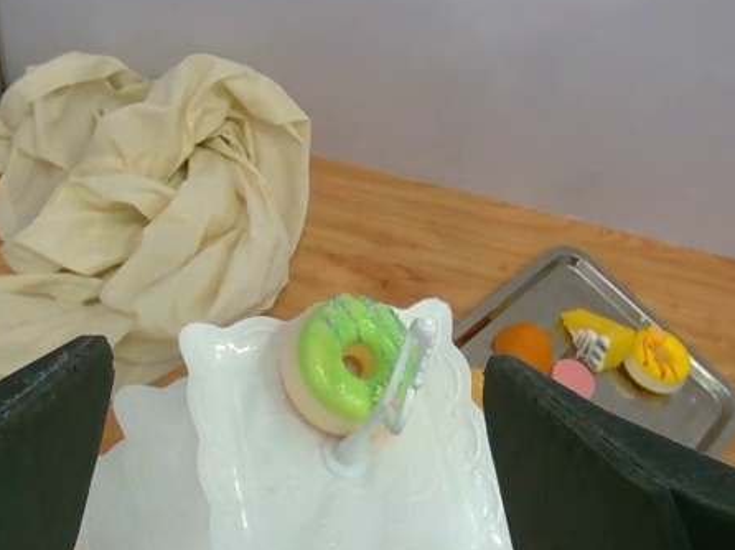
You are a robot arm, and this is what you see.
The white scalloped three-tier stand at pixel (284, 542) is located 19.0 centimetres from the end effector's fingertips.
